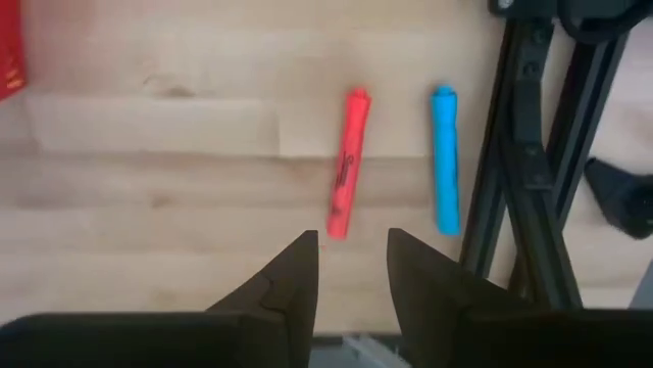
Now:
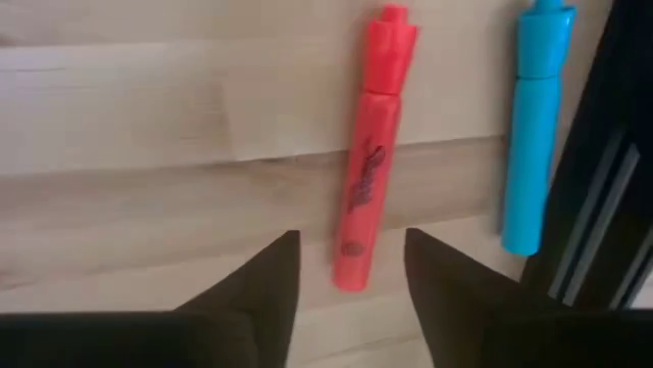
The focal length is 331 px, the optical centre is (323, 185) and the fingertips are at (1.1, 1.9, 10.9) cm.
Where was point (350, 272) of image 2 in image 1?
[335, 225]
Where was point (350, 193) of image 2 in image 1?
[336, 180]
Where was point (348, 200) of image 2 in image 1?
[335, 184]
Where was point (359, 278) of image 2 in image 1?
[340, 230]
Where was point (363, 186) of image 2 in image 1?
[343, 176]
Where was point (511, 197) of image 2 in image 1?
[437, 196]
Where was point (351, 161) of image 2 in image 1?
[337, 162]
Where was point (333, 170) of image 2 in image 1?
[328, 166]
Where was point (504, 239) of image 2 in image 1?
[438, 225]
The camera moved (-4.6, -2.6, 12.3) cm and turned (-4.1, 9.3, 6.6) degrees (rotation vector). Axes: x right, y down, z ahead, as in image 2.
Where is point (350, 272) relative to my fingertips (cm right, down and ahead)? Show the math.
Same point in image 1: (335, 225)
Lens distortion: small
Corrected for the turn = (335, 225) rotated by (4.1, -9.3, -6.6) degrees = (284, 203)
Disparity in y = 203 - 272 = -69 px
Pixels from centre = 203 - 185 = 18 px
Depth = (focal length * move down - pixels from centre * move ahead) / disparity = (331 * (-2.6) - 18 * 12.3) / (-69) = (-860.6 - 221.4) / (-69) = -1082 / (-69) = 15.7 cm
Right of the camera = (x - centre x) * depth / focal length = (350 - 323) * 15.7 / 331 = 1.3 cm
Down from the camera = (y - centre y) * depth / focal length = (272 - 185) * 15.7 / 331 = 4.1 cm
Offset = (right, down, depth) - fingertips = (1.3, 4.1, 15.7) - (1.1, 1.9, 10.9) = (0.2, 2.2, 4.8) cm
Is that point where the fingertips would close? no
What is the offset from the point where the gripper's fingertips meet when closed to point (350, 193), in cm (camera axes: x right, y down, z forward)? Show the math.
Same point in image 1: (336, 180)
Lens distortion: small
Corrected for the turn = (336, 180) rotated by (4.1, -9.3, -6.6) degrees = (280, 158)
Disparity in x = 280 - 350 = -70 px
Pixels from centre = 280 - 323 = -43 px
Depth = (focal length * move right - pixels from centre * move ahead) / disparity = (331 * (-4.6) - (-43) * 12.3) / (-70) = (-1522.6 - (-528.9)) / (-70) = -993.7 / (-70) = 14.2 cm
Right of the camera = (x - centre x) * depth / focal length = (350 - 323) * 14.2 / 331 = 1.2 cm
Down from the camera = (y - centre y) * depth / focal length = (193 - 185) * 14.2 / 331 = 0.3 cm
Offset = (right, down, depth) - fingertips = (1.2, 0.3, 14.2) - (1.1, 1.9, 10.9) = (0.1, -1.6, 3.3) cm
Is that point where the fingertips would close? no
